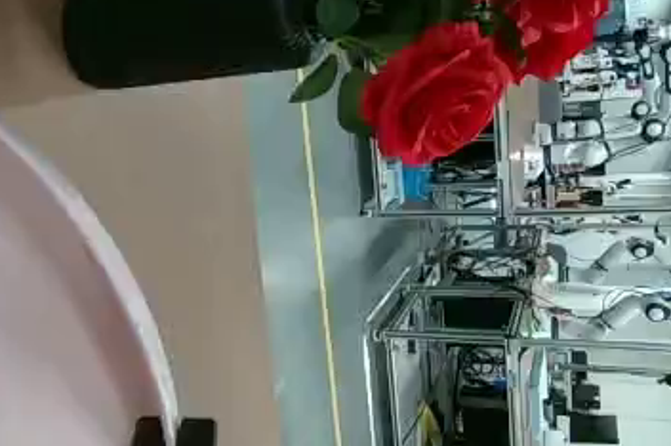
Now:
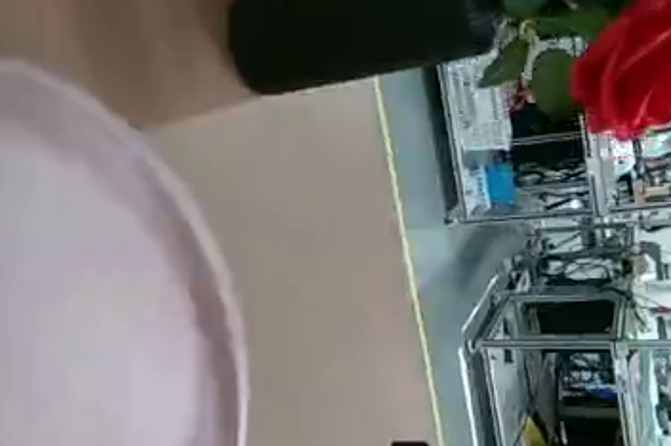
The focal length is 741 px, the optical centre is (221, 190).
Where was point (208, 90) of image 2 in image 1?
[34, 81]
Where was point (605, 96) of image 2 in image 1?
[385, 123]
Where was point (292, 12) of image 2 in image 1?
[122, 10]
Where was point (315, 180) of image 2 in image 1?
[158, 174]
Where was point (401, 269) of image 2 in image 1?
[255, 265]
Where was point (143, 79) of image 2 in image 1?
out of view
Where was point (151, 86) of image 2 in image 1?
out of view
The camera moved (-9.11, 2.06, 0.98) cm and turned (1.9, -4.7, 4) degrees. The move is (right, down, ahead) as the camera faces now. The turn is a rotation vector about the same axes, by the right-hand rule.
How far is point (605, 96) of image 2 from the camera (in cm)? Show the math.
Match in image 1: (385, 123)
Lens distortion: small
With the camera's turn undone = (385, 123) rotated by (-1.9, 4.7, -4) degrees = (445, 133)
Parallax in x = 445 - 605 = -160 px
Pixels from centre = 445 - 221 = 224 px
Depth = (focal length * move right - pixels from centre * move ahead) / parallax = (741 * (-9.11) - 224 * 0.98) / (-160) = (-6750.51 - 219.52) / (-160) = -6970.03 / (-160) = 43.6 cm
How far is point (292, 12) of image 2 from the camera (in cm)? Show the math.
Match in image 1: (122, 10)
Lens distortion: small
With the camera's turn undone = (122, 10) rotated by (-1.9, 4.7, -4) degrees = (173, 42)
Parallax in x = 173 - 292 = -119 px
Pixels from centre = 173 - 221 = -48 px
Depth = (focal length * move right - pixels from centre * move ahead) / parallax = (741 * (-9.11) - (-48) * 0.98) / (-119) = (-6750.51 - (-47.04)) / (-119) = -6703.47 / (-119) = 56.3 cm
